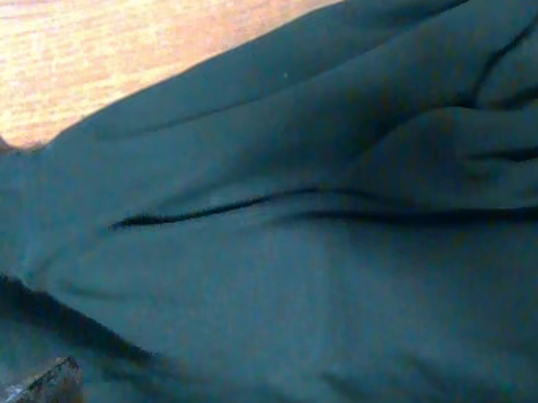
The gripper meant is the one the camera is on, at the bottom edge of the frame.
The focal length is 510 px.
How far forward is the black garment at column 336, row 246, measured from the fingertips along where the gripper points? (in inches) Looking down the gripper's axis, the fingertips are behind the black garment at column 336, row 246 by 6.6 in.
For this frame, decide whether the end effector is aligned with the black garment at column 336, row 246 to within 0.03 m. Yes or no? no
